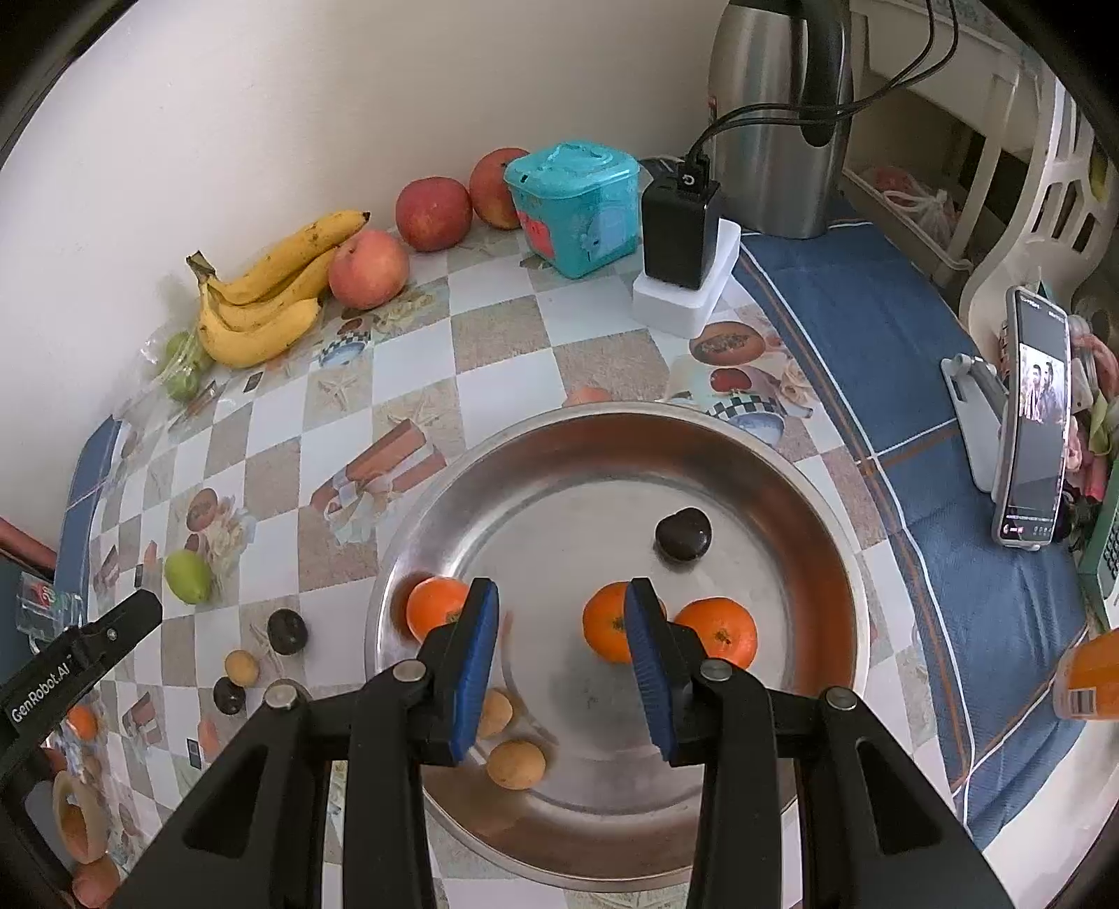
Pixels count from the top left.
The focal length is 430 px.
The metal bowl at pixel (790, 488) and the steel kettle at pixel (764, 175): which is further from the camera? Probably the steel kettle.
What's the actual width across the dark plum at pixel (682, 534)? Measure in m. It measures about 0.028m.
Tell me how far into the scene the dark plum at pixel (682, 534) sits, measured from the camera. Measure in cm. The camera is 19.3cm from the dark plum at pixel (682, 534).
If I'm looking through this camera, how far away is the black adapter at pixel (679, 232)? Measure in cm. 20.4cm.
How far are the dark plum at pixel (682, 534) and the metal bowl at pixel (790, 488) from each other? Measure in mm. roughly 57mm
